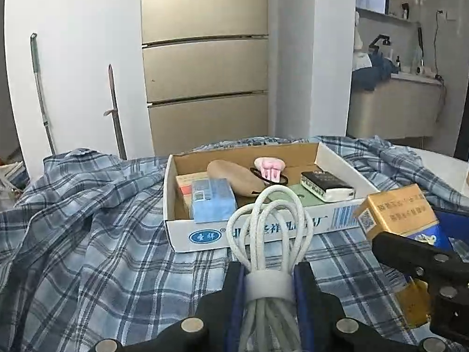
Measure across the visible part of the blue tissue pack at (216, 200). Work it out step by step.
Real size ≈ 4.2 cm
Opposite edges: (191, 200), (235, 200)
Size in the image = 235 - 191 = 44 px
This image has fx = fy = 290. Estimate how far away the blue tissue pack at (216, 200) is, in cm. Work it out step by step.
Distance = focal length × real size / size in the image = 290 × 4.2 / 44 = 27.7 cm
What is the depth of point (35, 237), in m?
0.24
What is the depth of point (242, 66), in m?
1.12
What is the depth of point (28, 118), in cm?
122.6
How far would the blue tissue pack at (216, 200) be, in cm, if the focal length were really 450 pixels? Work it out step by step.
Distance = focal length × real size / size in the image = 450 × 4.2 / 44 = 43.0 cm
